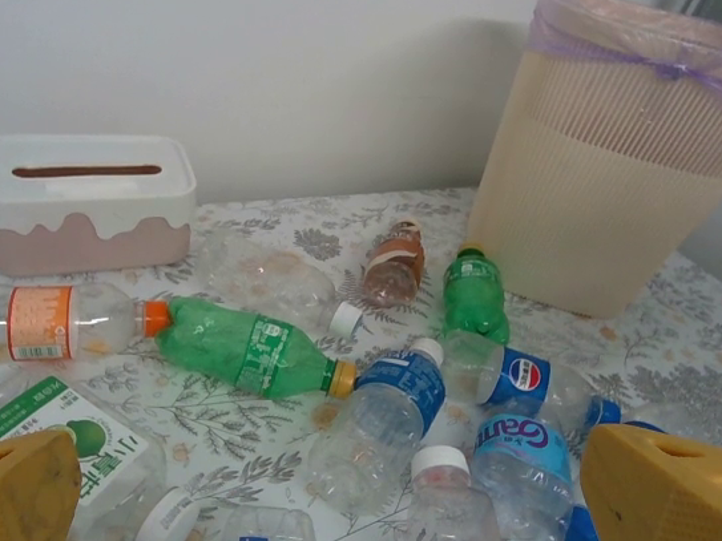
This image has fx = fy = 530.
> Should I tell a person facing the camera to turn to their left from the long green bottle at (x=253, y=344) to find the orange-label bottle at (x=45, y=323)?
no
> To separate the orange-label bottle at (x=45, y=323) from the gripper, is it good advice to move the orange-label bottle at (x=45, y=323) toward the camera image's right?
no
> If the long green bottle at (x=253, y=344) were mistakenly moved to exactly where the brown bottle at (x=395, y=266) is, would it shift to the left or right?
right
